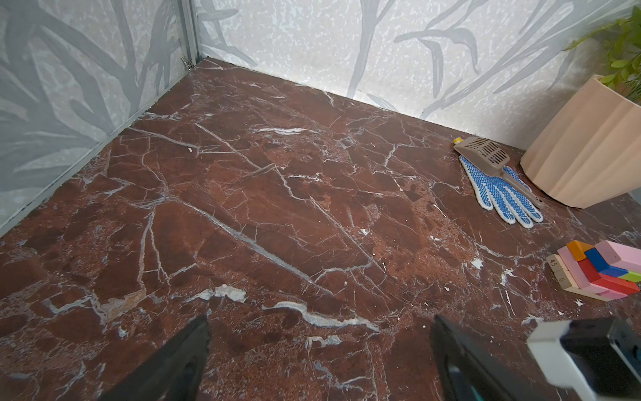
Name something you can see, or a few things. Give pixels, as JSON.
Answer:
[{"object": "tower", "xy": [603, 274]}]

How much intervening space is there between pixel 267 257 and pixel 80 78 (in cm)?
36.4

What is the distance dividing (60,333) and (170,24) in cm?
53.4

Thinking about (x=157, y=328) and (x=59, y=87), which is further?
(x=59, y=87)

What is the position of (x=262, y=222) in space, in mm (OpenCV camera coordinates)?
(-73, 28, 290)

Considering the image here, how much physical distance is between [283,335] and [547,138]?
2.046ft

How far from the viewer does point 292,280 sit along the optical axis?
9.98 inches

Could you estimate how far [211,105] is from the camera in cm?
41.2

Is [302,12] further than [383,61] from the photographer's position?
No

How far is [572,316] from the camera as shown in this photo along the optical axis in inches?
12.22

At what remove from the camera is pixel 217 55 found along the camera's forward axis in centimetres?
54.8

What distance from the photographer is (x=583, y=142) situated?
1.343ft

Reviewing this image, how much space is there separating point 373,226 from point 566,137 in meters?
0.44

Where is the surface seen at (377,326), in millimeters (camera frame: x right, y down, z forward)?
(63, 129, 244)

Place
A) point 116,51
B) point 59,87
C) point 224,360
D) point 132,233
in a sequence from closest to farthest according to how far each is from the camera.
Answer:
1. point 224,360
2. point 132,233
3. point 59,87
4. point 116,51

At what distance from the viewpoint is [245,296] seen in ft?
0.77

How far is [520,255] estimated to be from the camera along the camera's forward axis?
1.178 ft

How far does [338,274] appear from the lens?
270 mm
